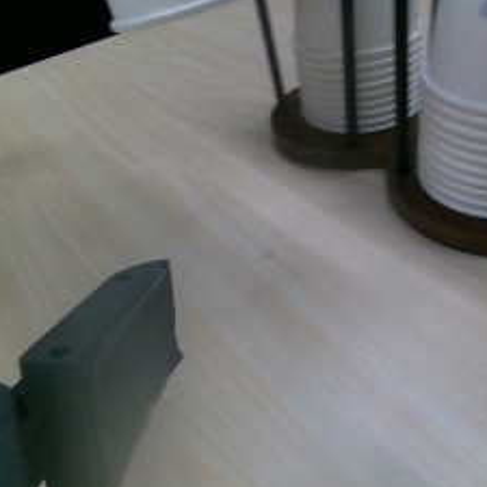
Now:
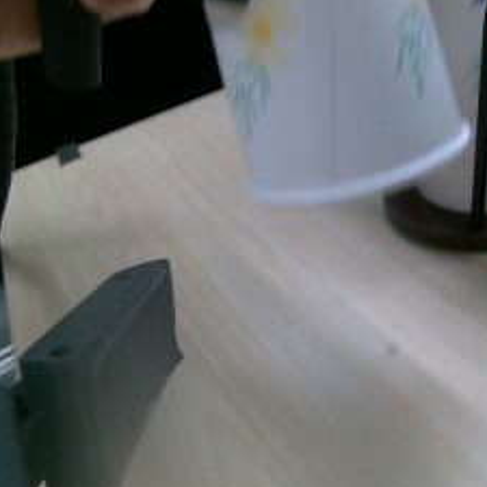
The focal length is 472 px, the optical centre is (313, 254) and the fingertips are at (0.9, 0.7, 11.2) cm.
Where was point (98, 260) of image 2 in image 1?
out of view
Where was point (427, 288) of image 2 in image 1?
[305, 202]
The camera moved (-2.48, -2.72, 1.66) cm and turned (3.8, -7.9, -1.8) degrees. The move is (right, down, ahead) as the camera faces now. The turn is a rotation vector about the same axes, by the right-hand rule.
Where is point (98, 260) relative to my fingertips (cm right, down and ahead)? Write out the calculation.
Match in image 1: out of view, so can't triangulate
Depth by eye ≈ 30.0 cm
Right of the camera = (x − centre x) × depth ÷ focal length = (98 − 313) × 30.0 ÷ 472 = -13.7 cm
Down from the camera = (y − centre y) × depth ÷ focal length = (260 − 254) × 30.0 ÷ 472 = 0.4 cm
Offset = (right, down, depth) − fingertips = (-13.7, 0.4, 30.0) − (0.9, 0.7, 11.2) = (-14.6, -0.3, 18.8) cm
Between the fingers? no
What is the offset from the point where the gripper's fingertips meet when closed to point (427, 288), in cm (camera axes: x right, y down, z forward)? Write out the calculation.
Match in image 1: (305, 202)
Lens distortion: small
With the camera's turn undone = (305, 202) rotated by (-3.8, 7.9, 1.8) degrees = (371, 234)
Disparity in x = 371 − 427 = -56 px
Pixels from centre = 371 − 313 = 58 px
Depth = (focal length × move right − pixels from centre × move ahead) ÷ disparity = (472 × (-2.48) − 58 × 1.66) ÷ (-56) = (-1170.56 − 96.28) ÷ (-56) = -1266.84 ÷ (-56) = 22.6 cm
Right of the camera = (x − centre x) × depth ÷ focal length = (427 − 313) × 22.6 ÷ 472 = 5.5 cm
Down from the camera = (y − centre y) × depth ÷ focal length = (288 − 254) × 22.6 ÷ 472 = 1.6 cm
Offset = (right, down, depth) − fingertips = (5.5, 1.6, 22.6) − (0.9, 0.7, 11.2) = (4.6, 0.9, 11.4) cm
Between the fingers? no
